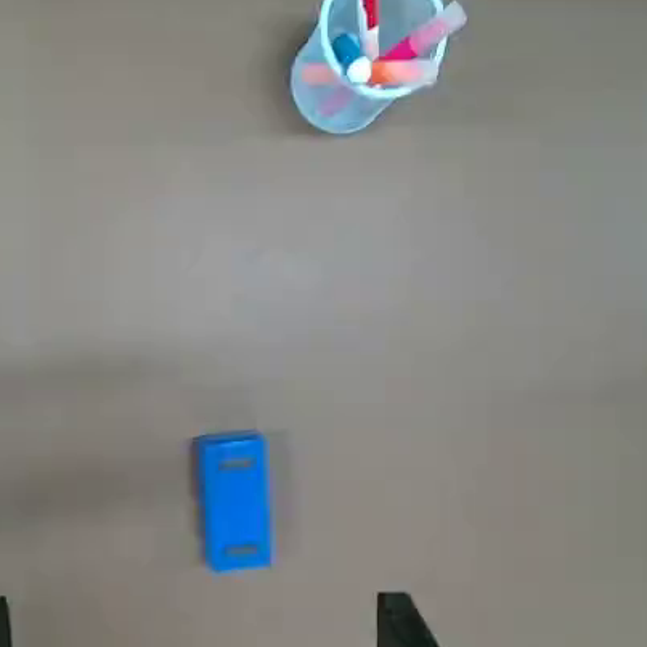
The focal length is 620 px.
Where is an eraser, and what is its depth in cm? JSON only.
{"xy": [238, 501], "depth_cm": 50.1}
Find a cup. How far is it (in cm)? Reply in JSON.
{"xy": [357, 90], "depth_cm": 42.7}
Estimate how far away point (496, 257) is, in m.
0.542
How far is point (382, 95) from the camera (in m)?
0.426
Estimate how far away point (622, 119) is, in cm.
54.2
